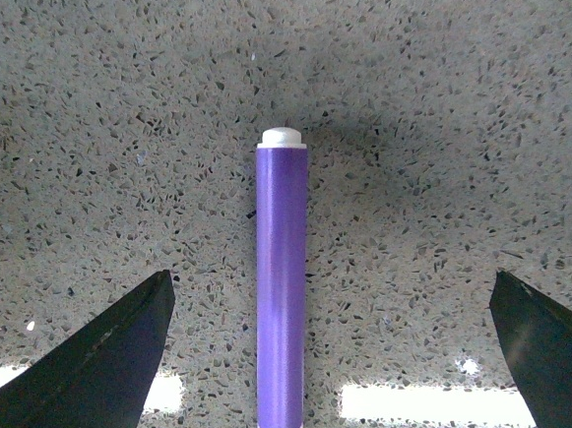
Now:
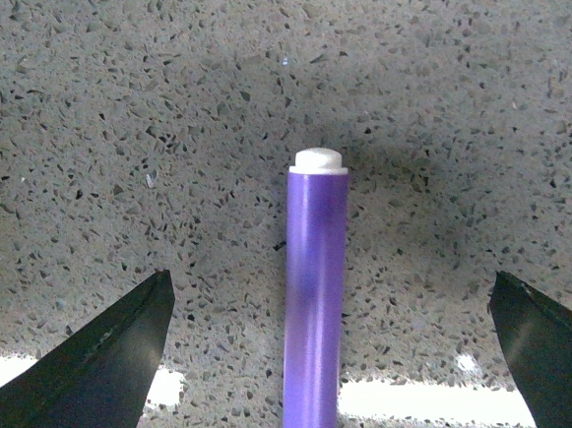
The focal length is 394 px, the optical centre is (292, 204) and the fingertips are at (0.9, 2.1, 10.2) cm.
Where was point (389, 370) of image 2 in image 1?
[350, 324]
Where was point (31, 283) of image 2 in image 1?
[38, 250]
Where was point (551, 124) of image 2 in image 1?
[483, 106]
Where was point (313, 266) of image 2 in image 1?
[278, 236]
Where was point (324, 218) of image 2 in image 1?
[287, 190]
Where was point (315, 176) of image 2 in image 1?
[278, 149]
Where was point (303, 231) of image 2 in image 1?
[269, 203]
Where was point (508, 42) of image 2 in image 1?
[443, 37]
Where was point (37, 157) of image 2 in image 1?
[43, 141]
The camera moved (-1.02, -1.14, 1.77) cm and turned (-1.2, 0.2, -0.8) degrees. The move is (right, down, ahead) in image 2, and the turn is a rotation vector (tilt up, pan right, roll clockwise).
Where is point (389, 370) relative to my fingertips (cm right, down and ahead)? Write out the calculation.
Match in image 1: (350, 324)
Lens distortion: small
Without the rotation = (350, 324) rotated by (1.2, -0.2, 0.8) degrees = (347, 316)
Shift in y = 316 - 370 = -54 px
Pixels from centre = 316 - 204 = 112 px
Depth = (focal length × move down - pixels from centre × move ahead) / shift = (394 × (-1.14) - 112 × 1.77) / (-54) = (-449.16 - 198.24) / (-54) = -647.4 / (-54) = 12.0 cm
Right of the camera = (x - centre x) × depth / focal length = (389 - 292) × 12.0 / 394 = 3.0 cm
Down from the camera = (y - centre y) × depth / focal length = (370 - 204) × 12.0 / 394 = 5.1 cm
Offset = (right, down, depth) - fingertips = (3.0, 5.1, 12.0) - (0.9, 2.1, 10.2) = (2.1, 3.0, 1.8) cm
Between the fingers? no
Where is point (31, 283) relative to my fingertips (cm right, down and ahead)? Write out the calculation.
Match in image 1: (38, 250)
Lens distortion: small
Without the rotation = (38, 250) rotated by (1.2, -0.2, 0.8) degrees = (36, 238)
Shift in y = 238 - 283 = -45 px
Pixels from centre = 238 - 204 = 34 px
Depth = (focal length × move down - pixels from centre × move ahead) / shift = (394 × (-1.14) - 34 × 1.77) / (-45) = (-449.16 - 60.18) / (-45) = -509.34 / (-45) = 11.3 cm
Right of the camera = (x - centre x) × depth / focal length = (31 - 292) × 11.3 / 394 = -7.5 cm
Down from the camera = (y - centre y) × depth / focal length = (283 - 204) × 11.3 / 394 = 2.3 cm
Offset = (right, down, depth) - fingertips = (-7.5, 2.3, 11.3) - (0.9, 2.1, 10.2) = (-8.4, 0.2, 1.1) cm
Between the fingers? no
